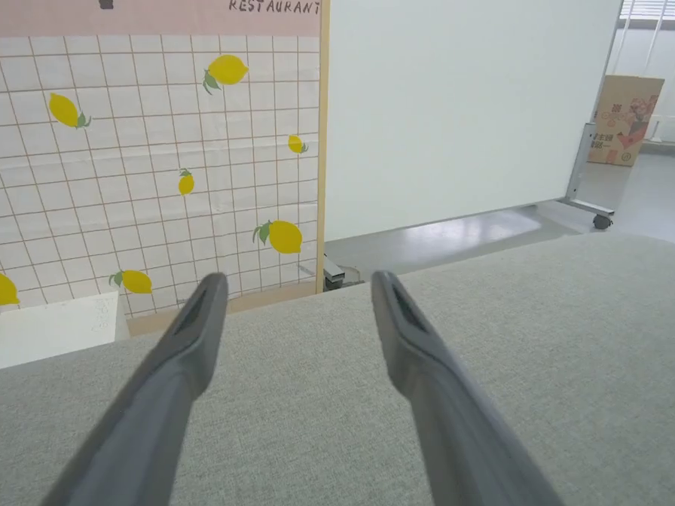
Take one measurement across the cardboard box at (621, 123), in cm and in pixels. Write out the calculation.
True size ≈ 47.4 cm
Opposite edges: (610, 163), (635, 76)
Size in the image = √((635 - 610)² + (163 - 76)²) = 91 px
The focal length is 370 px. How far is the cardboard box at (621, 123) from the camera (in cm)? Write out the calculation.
Depth = focal length × true size / size in the image = 370 × 47.4 / 91 = 192.7 cm
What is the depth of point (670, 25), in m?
2.014
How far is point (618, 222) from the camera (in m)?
1.450
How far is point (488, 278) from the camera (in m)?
0.374
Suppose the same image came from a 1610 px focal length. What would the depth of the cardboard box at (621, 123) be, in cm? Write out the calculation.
Depth = focal length × true size / size in the image = 1610 × 47.4 / 91 = 838.6 cm
